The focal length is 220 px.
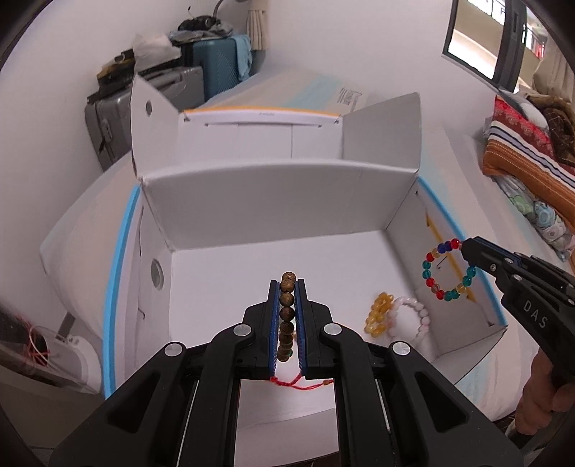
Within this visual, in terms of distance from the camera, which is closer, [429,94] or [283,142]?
[283,142]

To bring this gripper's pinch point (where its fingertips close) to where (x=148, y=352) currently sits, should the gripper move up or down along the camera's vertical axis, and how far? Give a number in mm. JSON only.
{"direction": "down", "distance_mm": 67}

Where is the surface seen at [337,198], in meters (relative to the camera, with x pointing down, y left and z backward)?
(-0.046, -0.063, -0.261)

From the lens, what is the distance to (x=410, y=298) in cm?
26.4

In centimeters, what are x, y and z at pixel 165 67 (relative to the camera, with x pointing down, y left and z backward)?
(-63.9, 45.5, -56.0)

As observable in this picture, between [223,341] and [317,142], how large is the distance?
0.444 metres

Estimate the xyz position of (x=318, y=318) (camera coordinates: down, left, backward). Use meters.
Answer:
(0.033, -0.013, -0.085)

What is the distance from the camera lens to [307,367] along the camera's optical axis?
0.060 meters

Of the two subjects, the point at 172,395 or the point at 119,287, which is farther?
the point at 119,287

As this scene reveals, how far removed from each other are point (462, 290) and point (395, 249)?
17.7 cm

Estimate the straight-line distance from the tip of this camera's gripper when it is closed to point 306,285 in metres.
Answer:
0.139

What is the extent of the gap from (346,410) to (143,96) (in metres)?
0.296

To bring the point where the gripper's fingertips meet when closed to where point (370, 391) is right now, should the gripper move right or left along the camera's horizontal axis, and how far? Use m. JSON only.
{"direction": "right", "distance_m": 0.022}

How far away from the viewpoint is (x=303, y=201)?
0.255 metres

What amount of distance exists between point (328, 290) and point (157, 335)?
0.661 ft

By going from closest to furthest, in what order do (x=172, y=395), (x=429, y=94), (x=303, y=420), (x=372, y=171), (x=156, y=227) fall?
(x=172, y=395)
(x=303, y=420)
(x=156, y=227)
(x=372, y=171)
(x=429, y=94)

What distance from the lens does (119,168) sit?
38.0 centimetres

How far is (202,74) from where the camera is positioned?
671 mm

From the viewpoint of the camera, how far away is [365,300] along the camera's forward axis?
0.852 ft

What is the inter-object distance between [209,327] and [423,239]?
28.8 centimetres

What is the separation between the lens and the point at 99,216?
0.291 meters

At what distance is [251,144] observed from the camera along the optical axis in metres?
0.404

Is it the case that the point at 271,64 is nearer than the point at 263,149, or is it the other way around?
the point at 263,149

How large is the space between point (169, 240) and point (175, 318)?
96mm

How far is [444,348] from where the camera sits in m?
0.209

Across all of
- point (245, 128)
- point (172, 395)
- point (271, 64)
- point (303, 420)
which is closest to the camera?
point (172, 395)

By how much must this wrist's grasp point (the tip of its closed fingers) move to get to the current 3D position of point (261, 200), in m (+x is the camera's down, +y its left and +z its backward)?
(-0.073, 0.027, -0.109)
